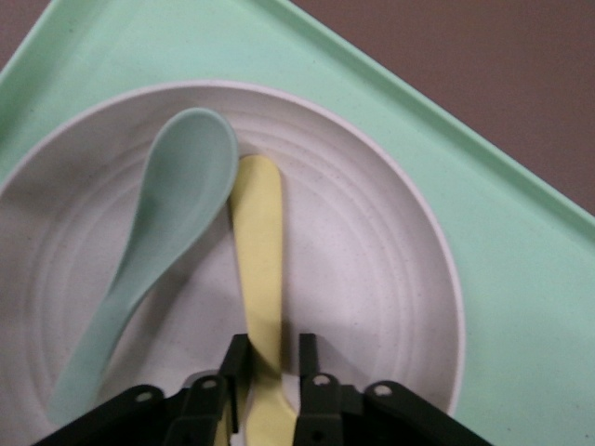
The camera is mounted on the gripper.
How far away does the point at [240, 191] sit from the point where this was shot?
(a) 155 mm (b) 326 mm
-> a
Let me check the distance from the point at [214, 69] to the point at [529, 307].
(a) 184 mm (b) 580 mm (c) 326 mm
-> a
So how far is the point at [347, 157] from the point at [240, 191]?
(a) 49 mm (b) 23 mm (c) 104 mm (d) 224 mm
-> a
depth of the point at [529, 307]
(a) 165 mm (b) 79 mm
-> a
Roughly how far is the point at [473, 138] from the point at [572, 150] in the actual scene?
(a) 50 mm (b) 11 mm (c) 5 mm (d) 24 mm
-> a
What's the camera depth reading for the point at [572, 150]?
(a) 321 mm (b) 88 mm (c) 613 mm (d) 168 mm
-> d
